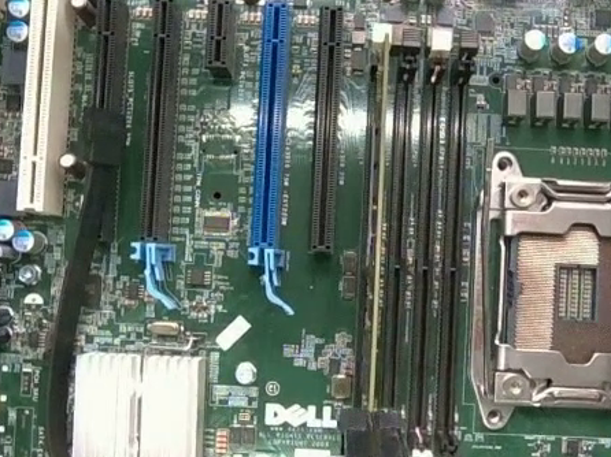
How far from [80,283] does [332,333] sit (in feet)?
0.301

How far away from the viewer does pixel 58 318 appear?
19.4cm

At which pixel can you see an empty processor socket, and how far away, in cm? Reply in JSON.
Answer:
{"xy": [576, 290], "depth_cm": 19.2}

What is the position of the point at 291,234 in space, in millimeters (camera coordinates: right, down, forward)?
(-5, 3, 202)

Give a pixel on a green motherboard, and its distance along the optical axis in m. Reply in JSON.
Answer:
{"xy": [280, 382], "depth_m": 0.197}

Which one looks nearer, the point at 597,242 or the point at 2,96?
the point at 597,242

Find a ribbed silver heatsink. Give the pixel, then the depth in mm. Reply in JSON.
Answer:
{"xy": [137, 411], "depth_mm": 191}

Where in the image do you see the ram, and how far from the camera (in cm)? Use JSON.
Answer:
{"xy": [381, 231], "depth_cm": 19.7}

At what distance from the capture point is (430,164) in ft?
0.653

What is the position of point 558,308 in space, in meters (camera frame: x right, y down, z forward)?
(0.093, 0.029, 0.191)

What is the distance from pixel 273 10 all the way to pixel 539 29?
0.329 ft

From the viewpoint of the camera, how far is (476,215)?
0.645ft

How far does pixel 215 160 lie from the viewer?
207 mm

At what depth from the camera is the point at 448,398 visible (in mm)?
189

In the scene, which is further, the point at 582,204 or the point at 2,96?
the point at 2,96

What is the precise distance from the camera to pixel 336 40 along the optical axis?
0.200 metres

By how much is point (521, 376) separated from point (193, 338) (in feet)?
0.392

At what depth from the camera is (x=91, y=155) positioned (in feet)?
0.602

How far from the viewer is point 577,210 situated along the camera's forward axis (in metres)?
0.190

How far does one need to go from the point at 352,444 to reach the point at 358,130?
118 mm
